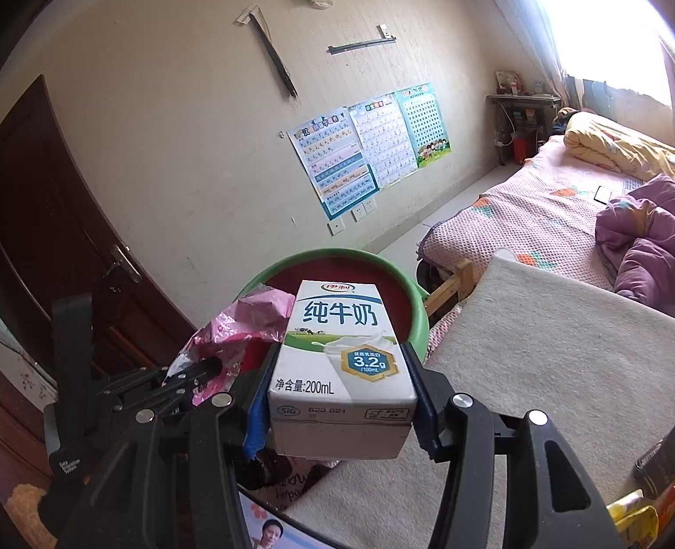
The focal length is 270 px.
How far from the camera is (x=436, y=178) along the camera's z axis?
186.3cm

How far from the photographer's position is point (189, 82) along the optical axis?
902 millimetres

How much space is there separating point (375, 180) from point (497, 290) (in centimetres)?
148.9

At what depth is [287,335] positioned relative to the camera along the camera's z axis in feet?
0.361

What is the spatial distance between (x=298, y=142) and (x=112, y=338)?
1.409m

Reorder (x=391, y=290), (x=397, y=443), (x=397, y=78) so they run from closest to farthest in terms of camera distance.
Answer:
1. (x=397, y=443)
2. (x=391, y=290)
3. (x=397, y=78)

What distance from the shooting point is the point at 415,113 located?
156.2 cm

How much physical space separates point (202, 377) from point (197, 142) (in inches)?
50.01

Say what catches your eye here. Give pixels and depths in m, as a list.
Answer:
- white milk carton (340, 360): 0.097 m
- beige felt-covered table (559, 360): 0.172 m

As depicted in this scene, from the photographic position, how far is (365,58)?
1.245m

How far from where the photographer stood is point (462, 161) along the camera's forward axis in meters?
1.939

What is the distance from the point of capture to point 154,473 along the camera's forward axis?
43 millimetres

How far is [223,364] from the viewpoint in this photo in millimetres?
212

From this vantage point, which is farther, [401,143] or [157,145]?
[401,143]

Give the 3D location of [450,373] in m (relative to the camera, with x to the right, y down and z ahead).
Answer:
(0.102, 0.089, 0.216)

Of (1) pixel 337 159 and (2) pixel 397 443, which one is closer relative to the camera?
(2) pixel 397 443

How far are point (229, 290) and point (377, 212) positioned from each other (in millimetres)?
1040

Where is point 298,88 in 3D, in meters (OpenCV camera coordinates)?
(-0.210, -0.987, 1.170)
